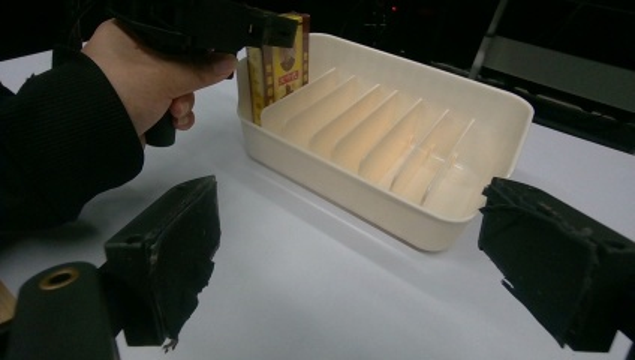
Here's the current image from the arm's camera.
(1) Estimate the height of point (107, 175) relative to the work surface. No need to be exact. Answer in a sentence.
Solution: Relative to the work surface, the height of point (107, 175) is 7 centimeters.
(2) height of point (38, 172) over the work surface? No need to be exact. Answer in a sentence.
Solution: Relative to the work surface, the height of point (38, 172) is 8 centimeters.
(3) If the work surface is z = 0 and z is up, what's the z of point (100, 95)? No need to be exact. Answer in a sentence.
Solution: Measured up from the work surface, point (100, 95) is at 11 centimeters.
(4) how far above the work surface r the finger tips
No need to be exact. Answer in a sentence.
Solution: To bring its tips level with the work surface, the hand must descend 14 centimeters.
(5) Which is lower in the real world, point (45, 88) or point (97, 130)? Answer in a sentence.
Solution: Of point (45, 88) and point (97, 130), point (97, 130) is lower.
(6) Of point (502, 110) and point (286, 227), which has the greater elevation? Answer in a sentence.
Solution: The one that's higher is point (502, 110).
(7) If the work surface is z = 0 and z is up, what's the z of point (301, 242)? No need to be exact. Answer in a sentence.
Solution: Measured up from the work surface, point (301, 242) is at 0 centimeters.
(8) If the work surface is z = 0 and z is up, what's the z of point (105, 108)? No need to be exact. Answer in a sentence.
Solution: Point (105, 108) is 11 centimeters above the work surface.
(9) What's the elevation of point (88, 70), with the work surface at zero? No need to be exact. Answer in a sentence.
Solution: Relative to the work surface, the height of point (88, 70) is 12 centimeters.
